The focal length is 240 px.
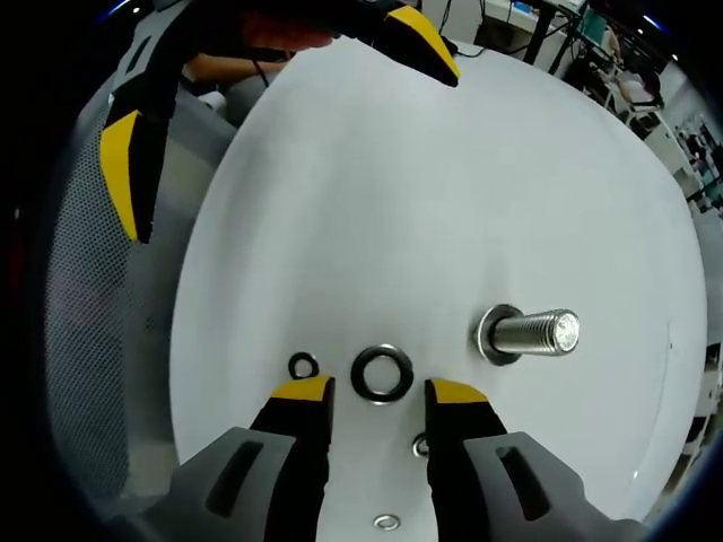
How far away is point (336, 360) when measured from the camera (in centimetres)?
13.0

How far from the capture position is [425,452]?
0.11 m

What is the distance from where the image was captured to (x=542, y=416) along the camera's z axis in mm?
114

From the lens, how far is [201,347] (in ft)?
0.44

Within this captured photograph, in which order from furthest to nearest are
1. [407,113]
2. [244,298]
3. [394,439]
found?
[407,113], [244,298], [394,439]

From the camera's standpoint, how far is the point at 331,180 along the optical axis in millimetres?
159

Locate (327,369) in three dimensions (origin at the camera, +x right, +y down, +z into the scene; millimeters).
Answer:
(-25, 54, 129)

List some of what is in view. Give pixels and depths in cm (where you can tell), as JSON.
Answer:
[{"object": "large dark steel ring washer", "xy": [381, 374]}, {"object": "small steel washer", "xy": [302, 364], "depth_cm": 13.0}, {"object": "large upright threaded steel bolt", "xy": [525, 332], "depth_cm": 8.6}]

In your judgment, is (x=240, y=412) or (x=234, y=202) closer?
(x=240, y=412)

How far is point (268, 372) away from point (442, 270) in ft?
0.40

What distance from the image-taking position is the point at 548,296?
13.4 centimetres

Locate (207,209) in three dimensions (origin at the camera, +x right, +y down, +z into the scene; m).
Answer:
(-0.134, -0.055, 0.160)

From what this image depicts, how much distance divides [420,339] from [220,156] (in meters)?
0.24

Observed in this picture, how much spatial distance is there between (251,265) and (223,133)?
153 millimetres

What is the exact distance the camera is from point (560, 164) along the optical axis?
163mm

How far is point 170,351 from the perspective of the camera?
13.3cm

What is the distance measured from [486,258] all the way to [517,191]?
0.07 metres

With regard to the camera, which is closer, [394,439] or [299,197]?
[394,439]
